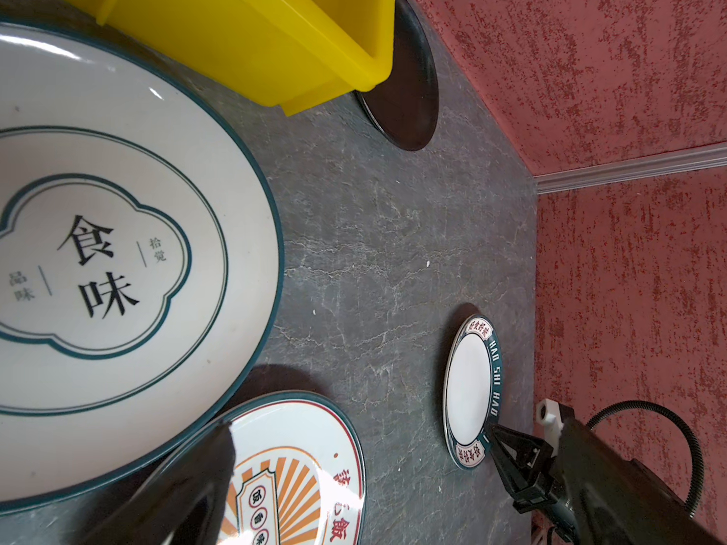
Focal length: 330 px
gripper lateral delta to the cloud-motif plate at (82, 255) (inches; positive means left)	+5
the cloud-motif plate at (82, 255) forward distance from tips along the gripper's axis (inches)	3
